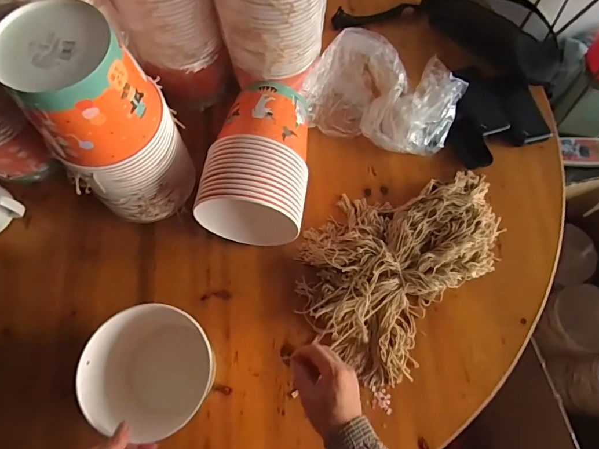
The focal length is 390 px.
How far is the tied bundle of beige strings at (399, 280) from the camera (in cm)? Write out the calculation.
Edges: (378, 203), (378, 389)
Physical span ≈ 31.7 cm
Span in pixels = 389 - 203 = 186 px
Depth = focal length * physical span / span in pixels = 390 * 31.7 / 186 = 66.5 cm
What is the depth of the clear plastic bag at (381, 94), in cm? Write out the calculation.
Edges: (313, 69), (452, 123)
Physical span ≈ 28.1 cm
Span in pixels = sqrt((452 - 313)^2 + (123 - 69)^2) = 149 px
Depth = focal length * physical span / span in pixels = 390 * 28.1 / 149 = 73.6 cm
